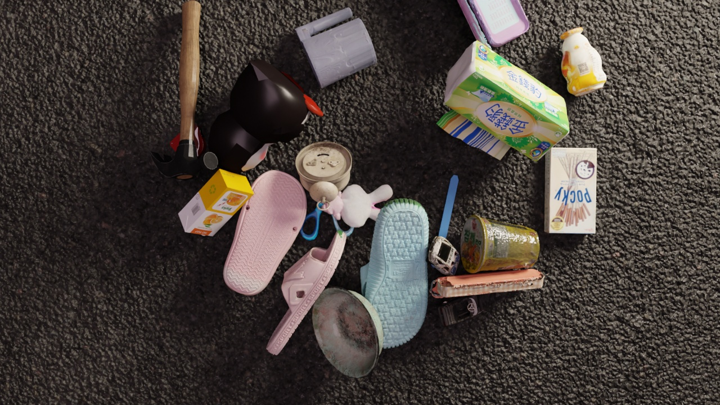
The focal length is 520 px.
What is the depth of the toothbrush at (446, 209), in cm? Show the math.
Opposite edges: (456, 174), (442, 236)
True size across the line of sight ≈ 11.2 cm
Apparent size = √((456 - 442)² + (236 - 174)²) = 64 px
Distance = focal length × true size / apparent size = 520 × 11.2 / 64 = 91.0 cm
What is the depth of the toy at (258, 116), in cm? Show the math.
Opposite edges: (210, 151), (295, 81)
True size across the line of sight ≈ 17.9 cm
Apparent size = √((295 - 210)² + (151 - 81)²) = 110 px
Distance = focal length × true size / apparent size = 520 × 17.9 / 110 = 84.6 cm
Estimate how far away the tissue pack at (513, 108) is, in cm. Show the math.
Opposite edges: (452, 66), (563, 138)
True size across the line of sight ≈ 21.8 cm
Apparent size = √((563 - 452)² + (138 - 66)²) = 132 px
Distance = focal length × true size / apparent size = 520 × 21.8 / 132 = 85.9 cm
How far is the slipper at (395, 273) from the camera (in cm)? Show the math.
Opposite edges: (396, 198), (394, 347)
True size across the line of sight ≈ 25.5 cm
Apparent size = √((396 - 394)² + (347 - 198)²) = 149 px
Distance = focal length × true size / apparent size = 520 × 25.5 / 149 = 89.0 cm
